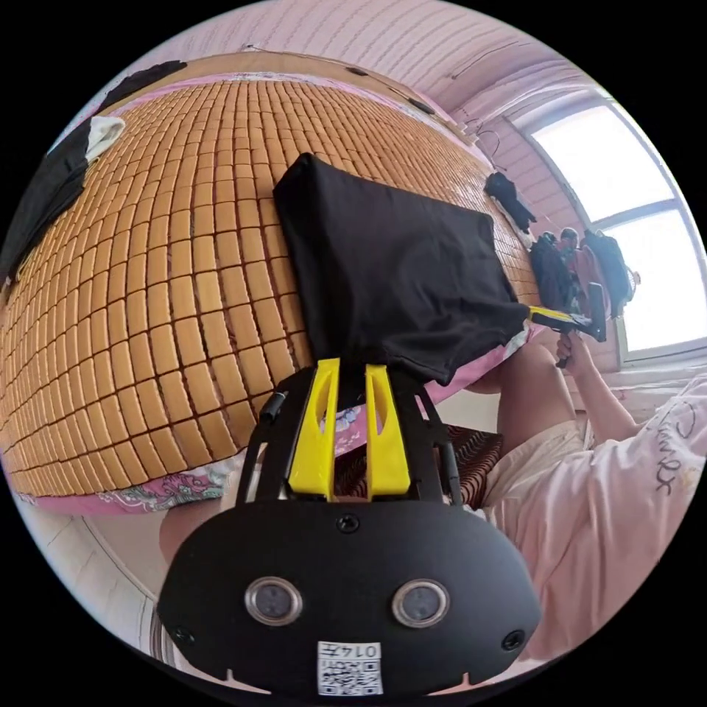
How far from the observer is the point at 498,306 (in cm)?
30.7

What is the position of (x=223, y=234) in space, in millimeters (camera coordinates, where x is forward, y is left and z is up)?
(155, 129, 122)

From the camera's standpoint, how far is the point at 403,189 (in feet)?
0.918

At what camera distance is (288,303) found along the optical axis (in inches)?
7.16

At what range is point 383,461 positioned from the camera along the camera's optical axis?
2.65 inches

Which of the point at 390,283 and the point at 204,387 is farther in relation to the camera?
the point at 390,283

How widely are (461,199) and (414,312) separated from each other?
1.388 feet

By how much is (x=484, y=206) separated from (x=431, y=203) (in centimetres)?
35.2

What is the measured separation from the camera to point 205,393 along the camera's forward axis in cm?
14.0

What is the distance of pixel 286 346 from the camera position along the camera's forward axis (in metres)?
0.177

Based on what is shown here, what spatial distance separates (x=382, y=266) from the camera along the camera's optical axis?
9.02 inches

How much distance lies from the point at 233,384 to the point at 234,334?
0.042m

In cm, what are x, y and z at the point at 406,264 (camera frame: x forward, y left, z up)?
(25.5, -6.8, 12.8)

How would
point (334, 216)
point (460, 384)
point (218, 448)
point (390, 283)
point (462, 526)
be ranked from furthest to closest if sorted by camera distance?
point (460, 384)
point (390, 283)
point (334, 216)
point (218, 448)
point (462, 526)

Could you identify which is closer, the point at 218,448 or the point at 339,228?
the point at 218,448

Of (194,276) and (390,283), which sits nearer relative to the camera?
(194,276)

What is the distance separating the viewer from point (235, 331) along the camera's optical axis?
158mm

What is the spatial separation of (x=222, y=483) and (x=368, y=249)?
28.8cm

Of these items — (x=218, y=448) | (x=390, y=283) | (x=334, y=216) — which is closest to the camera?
(x=218, y=448)

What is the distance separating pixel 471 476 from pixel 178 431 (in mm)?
422

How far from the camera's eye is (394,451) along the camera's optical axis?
7.1cm

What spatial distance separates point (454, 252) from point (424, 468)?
1.196 feet

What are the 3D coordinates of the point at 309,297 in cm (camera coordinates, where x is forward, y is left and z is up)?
(18.2, 4.2, 5.7)
